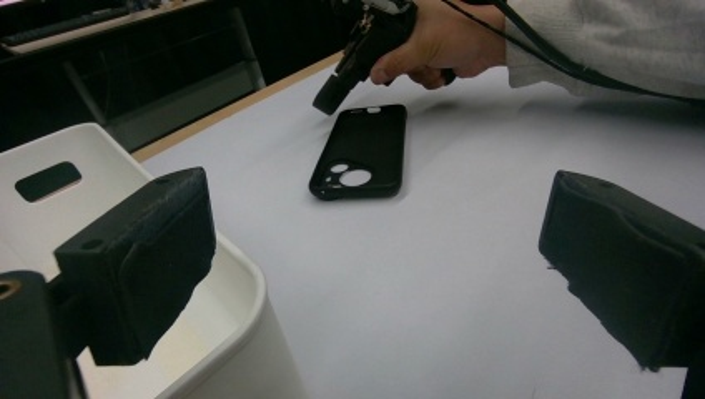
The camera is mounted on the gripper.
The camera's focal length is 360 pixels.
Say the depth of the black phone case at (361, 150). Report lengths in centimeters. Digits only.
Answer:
36
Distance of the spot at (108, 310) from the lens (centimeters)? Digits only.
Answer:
6
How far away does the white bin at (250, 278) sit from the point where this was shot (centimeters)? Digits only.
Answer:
13
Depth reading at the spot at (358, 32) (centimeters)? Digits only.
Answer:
36
